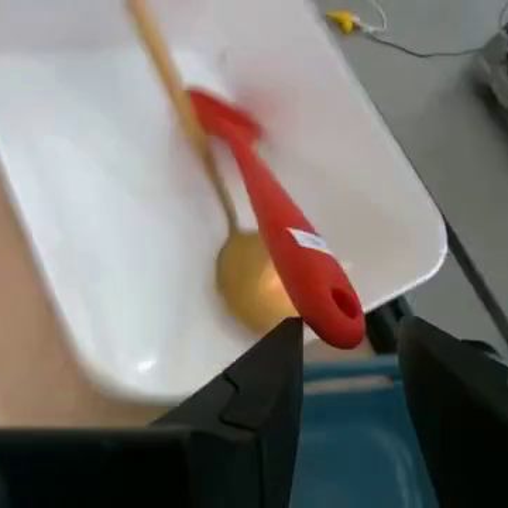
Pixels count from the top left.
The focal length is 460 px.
(1) left or right for the gold spoon at pixel [249, 281]
Solution: Left.
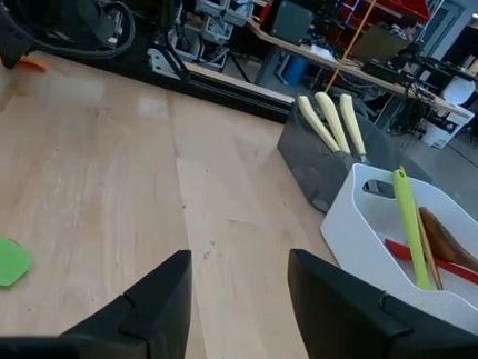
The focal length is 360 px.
(2) left or right for the wooden spoon at pixel [448, 250]
Solution: Right.
